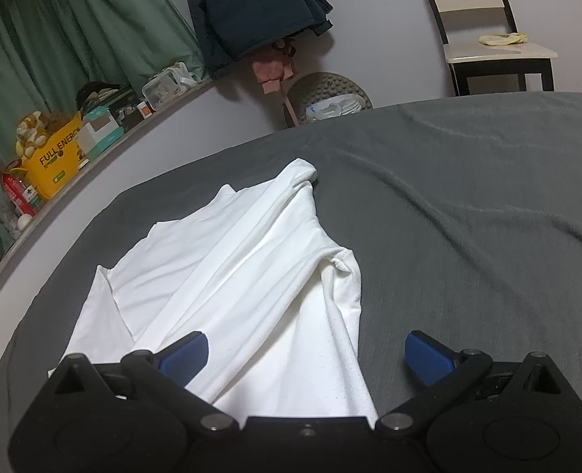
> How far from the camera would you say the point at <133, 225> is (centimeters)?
Somewhere near 55.6 centimeters.
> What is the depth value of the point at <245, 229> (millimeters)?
Its depth is about 318 millimeters.
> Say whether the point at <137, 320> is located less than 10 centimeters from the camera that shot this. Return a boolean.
False
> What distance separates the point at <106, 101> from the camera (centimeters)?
Maybe 121.9 centimeters.
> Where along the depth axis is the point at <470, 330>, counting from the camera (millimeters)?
Somewhere near 152 millimeters.
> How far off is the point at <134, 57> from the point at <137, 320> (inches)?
Looks like 56.6 inches.
